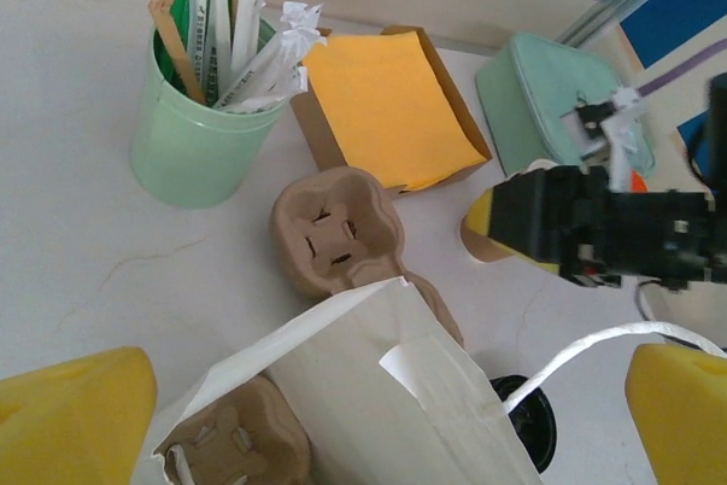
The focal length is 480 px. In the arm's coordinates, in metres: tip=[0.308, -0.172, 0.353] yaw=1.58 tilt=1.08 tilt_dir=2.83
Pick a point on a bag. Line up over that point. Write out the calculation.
Bag: at (393, 390)
Where the gripper would land: (162, 452)
Offset right in the image ≈ 0.083 m
Offset up in the image ≈ 0.022 m
Image right, in the arm's axes = (cos(yaw), sin(yaw)) = (cos(1.58), sin(1.58)) = (-0.009, 1.000)
Image up, in the arm's axes = (-sin(yaw), cos(yaw)) = (-1.000, -0.009)
Move = offset right × image right + offset up × image up = 0.083 × (-0.009, 1.000) + 0.022 × (-1.000, -0.009) = (-0.023, 0.083) m
Goal = tip + move = (0.308, -0.172) + (-0.023, 0.083) = (0.285, -0.089) m
Length of the move = √((-0.023)² + 0.083²) = 0.086 m
Already lined up (within 0.02 m)? 0.086 ≥ 0.02, so no
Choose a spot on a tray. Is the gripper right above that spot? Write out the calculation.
Tray: at (230, 442)
Where the gripper would land: (162, 452)
Offset right in the image ≈ 0.050 m
Offset up in the image ≈ 0.009 m
Image right, in the arm's axes = (cos(yaw), sin(yaw)) = (cos(1.58), sin(1.58)) = (-0.009, 1.000)
Image up, in the arm's axes = (-sin(yaw), cos(yaw)) = (-1.000, -0.009)
Move = offset right × image right + offset up × image up = 0.050 × (-0.009, 1.000) + 0.009 × (-1.000, -0.009) = (-0.009, 0.050) m
Goal = tip + move = (0.308, -0.172) + (-0.009, 0.050) = (0.299, -0.122) m
Length of the move = √((-0.009)² + 0.050²) = 0.051 m
Lined up (within 0.02 m)? 0.051 ≥ 0.02, so no
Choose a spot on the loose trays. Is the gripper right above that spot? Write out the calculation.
Loose trays: at (339, 235)
Where the gripper would land: (162, 452)
Offset right in the image ≈ 0.115 m
Offset up in the image ≈ 0.184 m
Image right, in the arm's axes = (cos(yaw), sin(yaw)) = (cos(1.58), sin(1.58)) = (-0.009, 1.000)
Image up, in the arm's axes = (-sin(yaw), cos(yaw)) = (-1.000, -0.009)
Move = offset right × image right + offset up × image up = 0.115 × (-0.009, 1.000) + 0.184 × (-1.000, -0.009) = (-0.185, 0.113) m
Goal = tip + move = (0.308, -0.172) + (-0.185, 0.113) = (0.123, -0.059) m
Length of the move = √((-0.185)² + 0.113²) = 0.217 m
Lined up (within 0.02 m)? 0.217 ≥ 0.02, so no
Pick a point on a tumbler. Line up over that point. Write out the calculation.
Tumbler: at (194, 141)
Where the gripper would land: (162, 452)
Offset right in the image ≈ -0.033 m, ignoring height (the point only appears right of the landing spot because of the viewpoint)
Offset up in the image ≈ 0.191 m
Image right, in the arm's axes = (cos(yaw), sin(yaw)) = (cos(1.58), sin(1.58)) = (-0.009, 1.000)
Image up, in the arm's axes = (-sin(yaw), cos(yaw)) = (-1.000, -0.009)
Move = offset right × image right + offset up × image up = -0.033 × (-0.009, 1.000) + 0.191 × (-1.000, -0.009) = (-0.191, -0.035) m
Goal = tip + move = (0.308, -0.172) + (-0.191, -0.035) = (0.117, -0.207) m
Length of the move = √((-0.191)² + (-0.035)²) = 0.194 m
Already lined up (within 0.02 m)? 0.194 ≥ 0.02, so no
